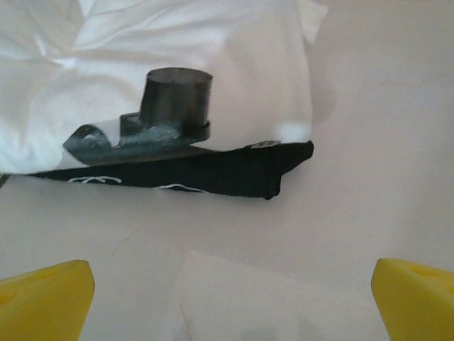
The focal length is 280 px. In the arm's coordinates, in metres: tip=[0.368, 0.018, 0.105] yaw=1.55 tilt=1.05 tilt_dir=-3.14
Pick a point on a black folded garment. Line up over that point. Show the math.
Black folded garment: at (213, 175)
Where the gripper would land: (238, 312)
Offset right in the image ≈ -0.015 m
Offset up in the image ≈ 0.077 m
Image right, in the arm's axes = (cos(yaw), sin(yaw)) = (cos(1.55), sin(1.55)) = (0.021, 1.000)
Image up, in the arm's axes = (-sin(yaw), cos(yaw)) = (-1.000, 0.021)
Move = offset right · image right + offset up · image up = -0.015 · (0.021, 1.000) + 0.077 · (-1.000, 0.021) = (-0.077, -0.013) m
Goal = tip + move = (0.368, 0.018) + (-0.077, -0.013) = (0.291, 0.005) m
Distance to move = √((-0.077)² + (-0.013)²) = 0.078 m
Lined up to begin with (within 0.02 m)? 0.078 ≥ 0.02, so no
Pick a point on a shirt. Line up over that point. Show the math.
Shirt: at (177, 42)
Where the gripper would land: (238, 312)
Offset right in the image ≈ -0.031 m
Offset up in the image ≈ 0.127 m
Image right, in the arm's axes = (cos(yaw), sin(yaw)) = (cos(1.55), sin(1.55)) = (0.021, 1.000)
Image up, in the arm's axes = (-sin(yaw), cos(yaw)) = (-1.000, 0.021)
Move = offset right · image right + offset up · image up = -0.031 · (0.021, 1.000) + 0.127 · (-1.000, 0.021) = (-0.128, -0.028) m
Goal = tip + move = (0.368, 0.018) + (-0.128, -0.028) = (0.240, -0.010) m
Distance to move = √((-0.128)² + (-0.028)²) = 0.131 m
Lined up to begin with (within 0.02 m)? 0.131 ≥ 0.02, so no
